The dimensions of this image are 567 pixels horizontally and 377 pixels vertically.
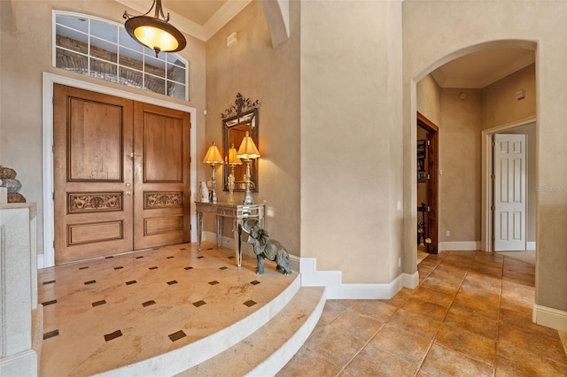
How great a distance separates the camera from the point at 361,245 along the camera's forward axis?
283 centimetres

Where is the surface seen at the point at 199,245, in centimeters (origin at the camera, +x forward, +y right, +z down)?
(386, -137, 93)

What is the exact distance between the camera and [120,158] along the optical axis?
3.76 meters

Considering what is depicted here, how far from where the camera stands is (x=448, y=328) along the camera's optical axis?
225 centimetres

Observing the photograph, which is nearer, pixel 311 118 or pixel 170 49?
pixel 170 49

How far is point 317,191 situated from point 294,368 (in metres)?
1.75

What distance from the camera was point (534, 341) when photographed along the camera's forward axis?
209 centimetres

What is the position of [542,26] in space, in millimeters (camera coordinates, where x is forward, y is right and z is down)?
(2398, 2627, -1648)

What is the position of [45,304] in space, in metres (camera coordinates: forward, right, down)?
(2.11, -2.12, 1.04)

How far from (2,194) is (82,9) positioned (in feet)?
11.5

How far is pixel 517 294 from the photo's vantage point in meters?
2.99

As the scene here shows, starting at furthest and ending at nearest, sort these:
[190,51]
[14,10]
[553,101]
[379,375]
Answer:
[190,51] → [14,10] → [553,101] → [379,375]

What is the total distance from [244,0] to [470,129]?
5111 millimetres

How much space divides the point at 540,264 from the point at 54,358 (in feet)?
13.3

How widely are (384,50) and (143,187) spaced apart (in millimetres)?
4070

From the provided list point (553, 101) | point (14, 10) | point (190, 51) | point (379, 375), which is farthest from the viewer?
point (190, 51)

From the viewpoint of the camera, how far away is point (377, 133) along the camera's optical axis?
9.15 ft

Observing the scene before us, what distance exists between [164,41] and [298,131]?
164cm

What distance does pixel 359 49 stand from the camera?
2816 mm

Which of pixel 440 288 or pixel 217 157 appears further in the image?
pixel 217 157

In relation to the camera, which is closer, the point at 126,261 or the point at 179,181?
the point at 126,261

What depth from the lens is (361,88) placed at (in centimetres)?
282

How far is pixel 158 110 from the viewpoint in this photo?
413 cm
